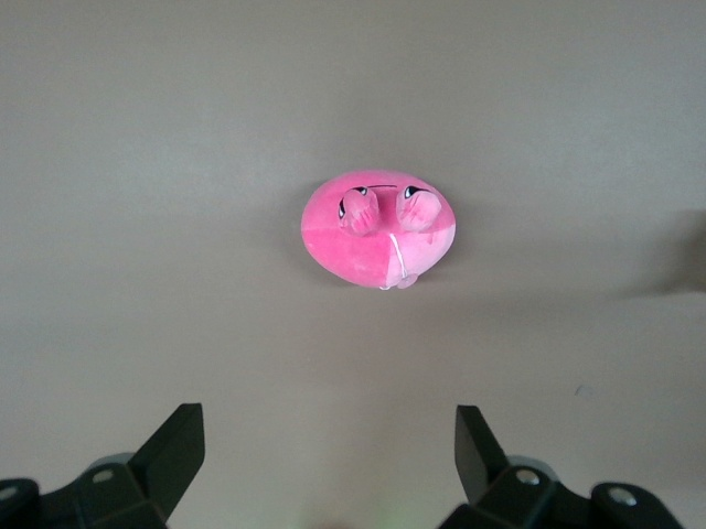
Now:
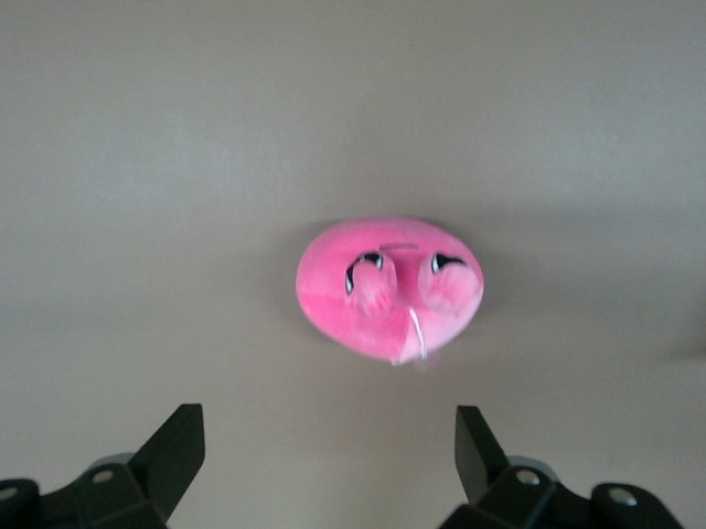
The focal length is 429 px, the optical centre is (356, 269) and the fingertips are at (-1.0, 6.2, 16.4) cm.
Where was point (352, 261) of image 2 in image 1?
[343, 195]
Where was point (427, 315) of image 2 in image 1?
[405, 239]
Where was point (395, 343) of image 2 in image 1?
[381, 266]
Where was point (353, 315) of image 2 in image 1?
[346, 243]
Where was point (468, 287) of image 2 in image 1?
[432, 206]
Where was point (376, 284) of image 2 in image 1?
[361, 205]
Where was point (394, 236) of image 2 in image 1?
[378, 178]
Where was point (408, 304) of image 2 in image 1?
[389, 231]
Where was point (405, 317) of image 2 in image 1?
[387, 241]
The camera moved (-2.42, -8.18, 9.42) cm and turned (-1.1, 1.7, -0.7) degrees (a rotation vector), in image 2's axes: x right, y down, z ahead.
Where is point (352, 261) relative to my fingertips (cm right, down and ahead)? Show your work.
Same point in image 1: (343, 195)
Lens distortion: small
Corrected for the turn = (343, 195) rotated by (1.1, -1.7, 0.7) degrees = (331, 186)
Shift in y = 186 − 261 = -75 px
Pixels from centre = 186 − 269 = -83 px
Depth = (focal length × move down − pixels from centre × move ahead) / shift = (429 × (-8.18) − (-83) × 9.42) / (-75) = (-3509.22 − (-781.86)) / (-75) = -2727.36 / (-75) = 36.4 cm
Right of the camera = (x − centre x) × depth / focal length = (352 − 356) × 36.4 / 429 = -0.3 cm
Down from the camera = (y − centre y) × depth / focal length = (261 − 269) × 36.4 / 429 = -0.7 cm
From the fingertips = (right, down, depth) − fingertips = (-0.3, -0.7, 36.4) − (-1.0, 6.2, 16.4) = (0.7, -6.9, 20.0) cm
Would closing now pinch that exact spot? no
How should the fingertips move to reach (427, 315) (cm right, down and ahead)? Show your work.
Same point in image 1: (405, 239)
Lens distortion: small
Corrected for the turn = (405, 239) rotated by (1.1, -1.7, 0.7) degrees = (393, 231)
Shift in y = 231 − 315 = -84 px
Pixels from centre = 231 − 269 = -38 px
Depth = (focal length × move down − pixels from centre × move ahead) / shift = (429 × (-8.18) − (-38) × 9.42) / (-84) = (-3509.22 − (-357.96)) / (-84) = -3151.26 / (-84) = 37.5 cm
Right of the camera = (x − centre x) × depth / focal length = (427 − 356) × 37.5 / 429 = 6.2 cm
Down from the camera = (y − centre y) × depth / focal length = (315 − 269) × 37.5 / 429 = 4.0 cm
From the fingertips = (right, down, depth) − fingertips = (6.2, 4.0, 37.5) − (-1.0, 6.2, 16.4) = (7.2, -2.2, 21.1) cm
Would closing now pinch that exact spot? no
